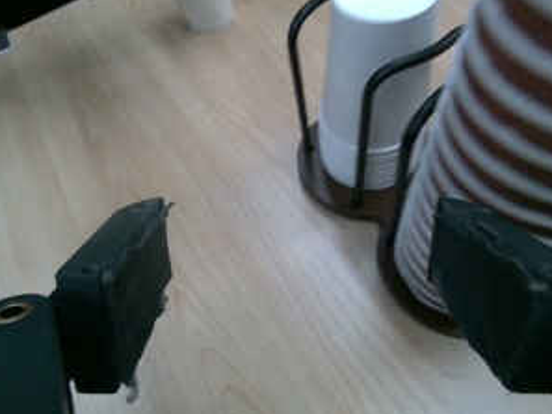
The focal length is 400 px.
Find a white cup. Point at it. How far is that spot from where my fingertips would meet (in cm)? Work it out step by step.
Where the fingertips would meet: pixel (298, 233), depth: about 11.2 cm
White cup: pixel (194, 0), depth: about 42.1 cm
Ahead = object depth - fingertip depth = 42.1 - 11.2 = 30.9 cm
Right of the fingertips: about -8.4 cm
Down from the fingertips: about -22.1 cm
Distance = sqrt(ahead^2 + right^2 + down^2) = sqrt(30.9^2 + (-8.4)^2 + (-22.1)^2) = 38.9 cm
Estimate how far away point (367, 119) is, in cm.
21.9
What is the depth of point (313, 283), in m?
0.282
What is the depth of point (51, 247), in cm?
33.2
